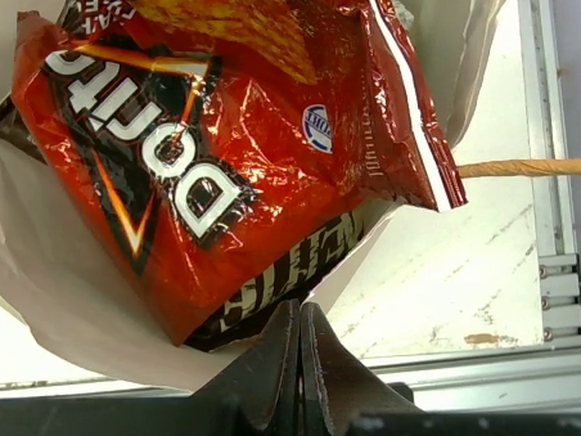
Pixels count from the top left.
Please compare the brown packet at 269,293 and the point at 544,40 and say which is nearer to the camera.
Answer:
The brown packet at 269,293, I think.
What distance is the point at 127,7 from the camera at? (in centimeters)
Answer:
It's about 20.0 cm away.
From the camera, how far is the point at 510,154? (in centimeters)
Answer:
46.4 cm from the camera.
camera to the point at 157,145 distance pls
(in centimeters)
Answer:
Close to 20.7 cm.
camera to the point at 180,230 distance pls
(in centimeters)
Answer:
Roughly 21.0 cm.
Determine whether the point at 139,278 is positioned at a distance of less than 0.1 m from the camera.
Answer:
No.
